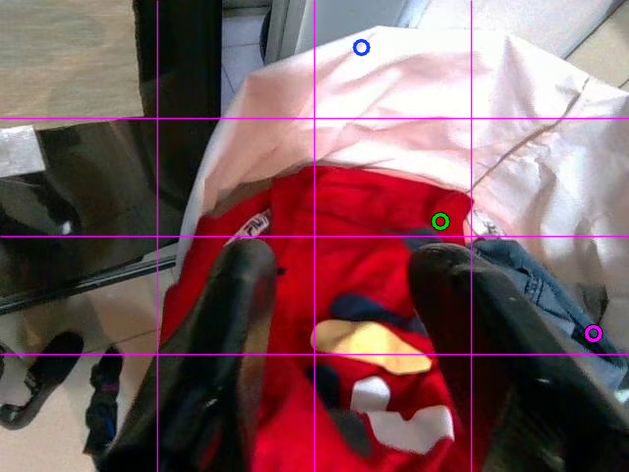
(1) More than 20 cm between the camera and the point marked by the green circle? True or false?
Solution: True.
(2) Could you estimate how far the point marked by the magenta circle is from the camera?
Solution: About 30.5 cm.
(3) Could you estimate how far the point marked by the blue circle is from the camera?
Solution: About 23.7 cm.
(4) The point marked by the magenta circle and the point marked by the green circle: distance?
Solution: About 14.4 cm.
